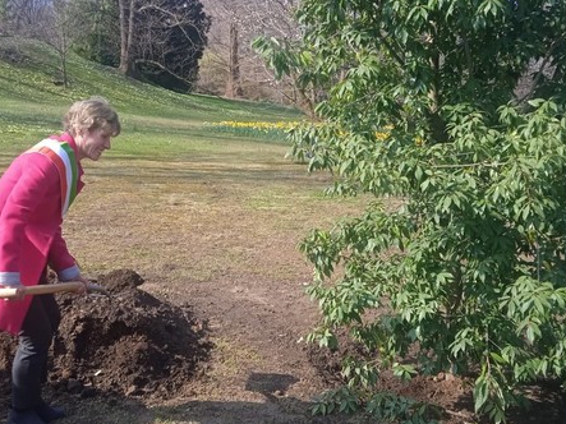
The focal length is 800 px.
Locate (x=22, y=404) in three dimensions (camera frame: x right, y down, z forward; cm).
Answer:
(-124, 92, 376)

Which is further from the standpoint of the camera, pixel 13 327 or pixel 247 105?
pixel 247 105

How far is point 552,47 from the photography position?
12.7 feet

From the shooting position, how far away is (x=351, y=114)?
3986mm

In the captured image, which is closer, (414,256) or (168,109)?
(414,256)

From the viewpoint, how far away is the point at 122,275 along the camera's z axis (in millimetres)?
5627

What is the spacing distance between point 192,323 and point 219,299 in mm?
732

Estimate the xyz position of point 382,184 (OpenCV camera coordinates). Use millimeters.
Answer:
(454, -126, 3670)

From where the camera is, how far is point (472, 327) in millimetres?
3843

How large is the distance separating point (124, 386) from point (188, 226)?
15.5 ft

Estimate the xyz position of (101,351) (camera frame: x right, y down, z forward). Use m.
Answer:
(-1.06, 0.82, 4.65)

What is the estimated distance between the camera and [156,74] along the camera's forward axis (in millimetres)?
42713

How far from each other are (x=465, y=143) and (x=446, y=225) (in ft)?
1.51

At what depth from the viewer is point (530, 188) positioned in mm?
3329

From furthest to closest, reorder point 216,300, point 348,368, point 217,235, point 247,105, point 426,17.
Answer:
point 247,105, point 217,235, point 216,300, point 348,368, point 426,17

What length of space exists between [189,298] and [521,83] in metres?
3.03

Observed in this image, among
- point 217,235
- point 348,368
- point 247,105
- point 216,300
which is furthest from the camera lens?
point 247,105

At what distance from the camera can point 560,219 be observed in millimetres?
3509

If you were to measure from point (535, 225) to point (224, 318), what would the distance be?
2.76 m

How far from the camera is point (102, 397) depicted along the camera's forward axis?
428cm

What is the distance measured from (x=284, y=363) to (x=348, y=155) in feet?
5.35

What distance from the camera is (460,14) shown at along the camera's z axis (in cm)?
362
